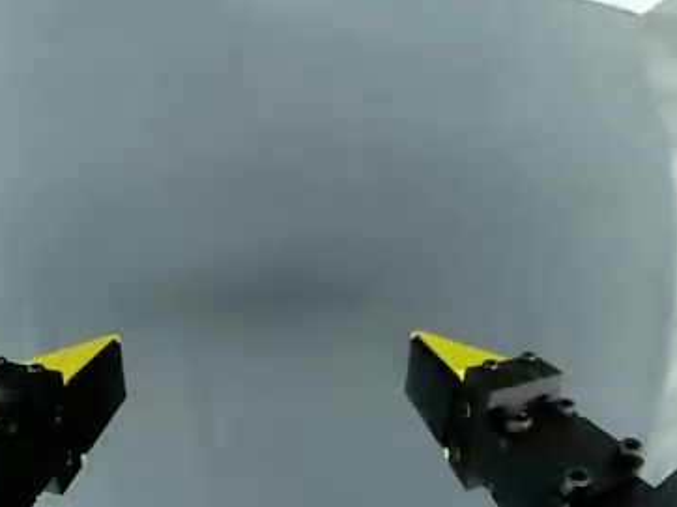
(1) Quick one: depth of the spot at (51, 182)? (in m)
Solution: 0.231 metres
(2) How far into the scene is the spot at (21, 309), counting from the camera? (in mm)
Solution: 232 millimetres
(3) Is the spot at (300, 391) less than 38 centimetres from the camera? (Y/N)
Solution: Y
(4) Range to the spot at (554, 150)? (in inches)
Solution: 9.5 inches
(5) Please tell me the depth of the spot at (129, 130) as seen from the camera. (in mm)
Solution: 233 millimetres
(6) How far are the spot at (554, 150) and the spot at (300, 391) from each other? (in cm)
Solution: 23.1 centimetres
